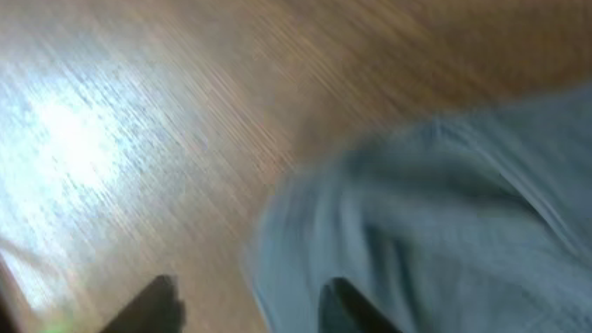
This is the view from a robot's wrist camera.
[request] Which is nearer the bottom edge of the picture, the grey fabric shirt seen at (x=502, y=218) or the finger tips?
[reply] The finger tips are nearer the bottom of the picture than the grey fabric shirt seen at (x=502, y=218).
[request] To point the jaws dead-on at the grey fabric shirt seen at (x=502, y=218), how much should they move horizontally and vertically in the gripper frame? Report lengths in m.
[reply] Move 0.110 m right and 0.045 m down.
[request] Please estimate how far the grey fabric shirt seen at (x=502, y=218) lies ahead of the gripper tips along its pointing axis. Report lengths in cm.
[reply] 9.3 cm.
